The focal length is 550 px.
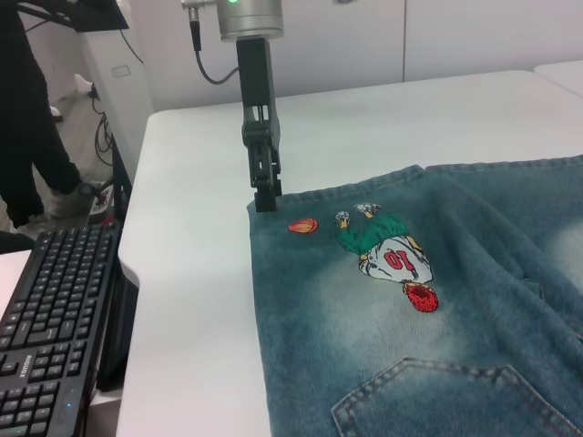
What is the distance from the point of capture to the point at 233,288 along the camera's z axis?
441 mm

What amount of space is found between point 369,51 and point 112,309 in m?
0.52

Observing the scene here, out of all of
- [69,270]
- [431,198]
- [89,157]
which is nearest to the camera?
[431,198]

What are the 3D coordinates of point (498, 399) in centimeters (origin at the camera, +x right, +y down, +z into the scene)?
(11.9, 10.6, 32.9)

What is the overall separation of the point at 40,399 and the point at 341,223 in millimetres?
368

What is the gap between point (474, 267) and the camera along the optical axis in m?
0.42

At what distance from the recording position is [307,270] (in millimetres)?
452

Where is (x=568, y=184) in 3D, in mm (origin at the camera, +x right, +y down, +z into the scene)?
(261, -35, 535)

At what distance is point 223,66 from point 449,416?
24.95 inches

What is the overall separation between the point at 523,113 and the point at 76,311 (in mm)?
618

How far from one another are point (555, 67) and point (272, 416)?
73.8 cm

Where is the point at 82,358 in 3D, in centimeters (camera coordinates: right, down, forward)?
(-24.5, 15.7, 63.5)

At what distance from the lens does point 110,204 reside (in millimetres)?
2131

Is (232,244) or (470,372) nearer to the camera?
(470,372)

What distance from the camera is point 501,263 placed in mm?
428

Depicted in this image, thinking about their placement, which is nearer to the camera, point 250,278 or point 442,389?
point 442,389

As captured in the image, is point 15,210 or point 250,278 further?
point 15,210

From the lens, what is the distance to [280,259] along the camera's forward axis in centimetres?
47.0

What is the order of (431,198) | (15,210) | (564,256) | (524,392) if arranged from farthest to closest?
1. (15,210)
2. (431,198)
3. (564,256)
4. (524,392)

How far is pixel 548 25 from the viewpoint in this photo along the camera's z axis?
826mm

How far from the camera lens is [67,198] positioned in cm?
222.2

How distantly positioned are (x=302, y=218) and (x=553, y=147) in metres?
0.30

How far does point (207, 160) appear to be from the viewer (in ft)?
2.16
